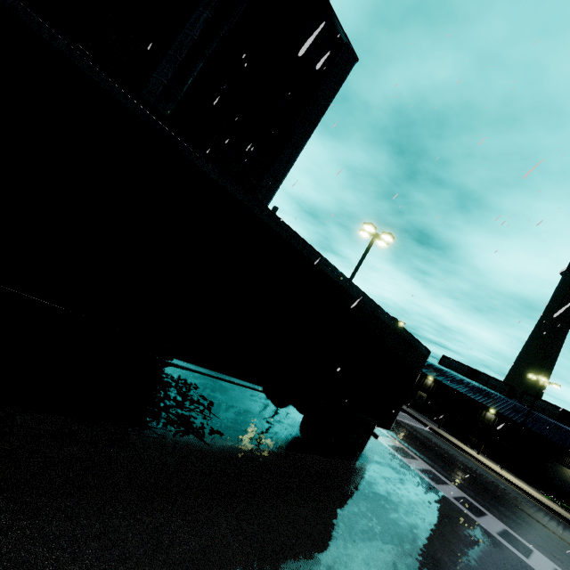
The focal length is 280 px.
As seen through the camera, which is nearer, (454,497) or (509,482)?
(454,497)

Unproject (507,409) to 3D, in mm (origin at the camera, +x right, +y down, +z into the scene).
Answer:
(29652, 16579, 38031)

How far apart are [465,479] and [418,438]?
4205mm

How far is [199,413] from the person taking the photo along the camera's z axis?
586 cm

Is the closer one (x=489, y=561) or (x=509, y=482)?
(x=489, y=561)

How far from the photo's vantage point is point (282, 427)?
25.0 ft

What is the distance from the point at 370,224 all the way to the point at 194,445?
15865 mm

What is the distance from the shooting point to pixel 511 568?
287 inches

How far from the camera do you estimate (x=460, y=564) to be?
6.02m

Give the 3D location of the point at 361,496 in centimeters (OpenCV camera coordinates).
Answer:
(171, 475, 640)

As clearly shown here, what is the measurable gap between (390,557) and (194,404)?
4449 millimetres

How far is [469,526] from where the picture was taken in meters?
8.49

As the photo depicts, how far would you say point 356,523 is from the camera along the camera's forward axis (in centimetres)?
528

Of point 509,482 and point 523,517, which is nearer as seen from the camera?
point 523,517

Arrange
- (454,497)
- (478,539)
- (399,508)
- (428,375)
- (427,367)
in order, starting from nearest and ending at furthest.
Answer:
(399,508) < (478,539) < (454,497) < (428,375) < (427,367)

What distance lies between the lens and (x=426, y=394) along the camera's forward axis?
159 feet

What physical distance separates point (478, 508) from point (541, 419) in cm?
3850

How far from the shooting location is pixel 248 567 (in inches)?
126

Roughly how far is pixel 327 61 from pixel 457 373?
52.1 meters

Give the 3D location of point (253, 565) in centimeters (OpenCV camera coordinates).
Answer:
(-36, 321, 326)

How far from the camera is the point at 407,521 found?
6516 mm

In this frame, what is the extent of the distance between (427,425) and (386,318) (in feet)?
92.4

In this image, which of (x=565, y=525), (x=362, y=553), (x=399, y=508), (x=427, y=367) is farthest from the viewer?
(x=427, y=367)
